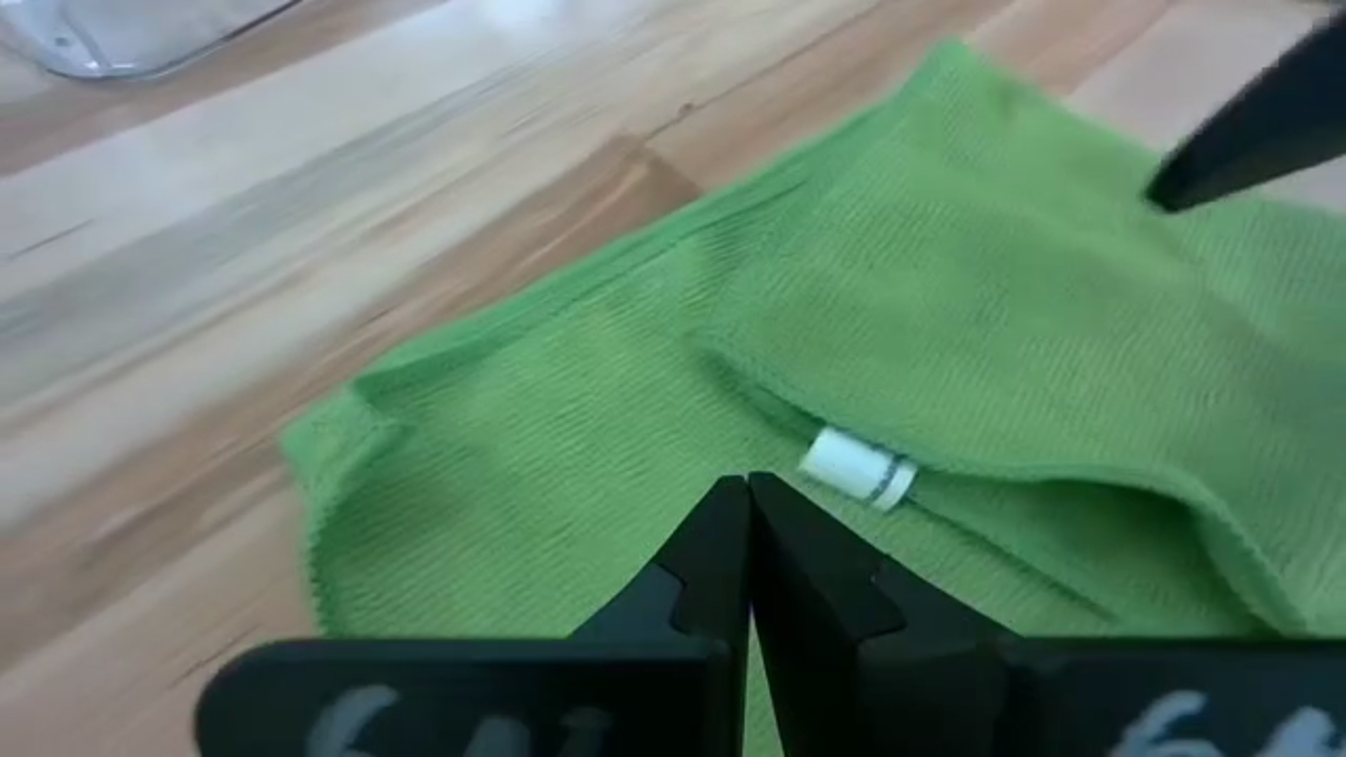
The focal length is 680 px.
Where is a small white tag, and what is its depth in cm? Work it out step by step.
Position in the image: (861, 467)
Edges: (808, 448), (907, 490)
Size in pixels = sqrt((907 - 808)**2 + (490 - 448)**2) = 108 px
Physical size ~ 2.3 cm
Depth = focal length * physical size / size in pixels = 680 * 2.3 / 108 = 14.5 cm
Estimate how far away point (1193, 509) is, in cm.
14.3
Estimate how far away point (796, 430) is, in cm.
15.6
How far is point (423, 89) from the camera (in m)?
0.215
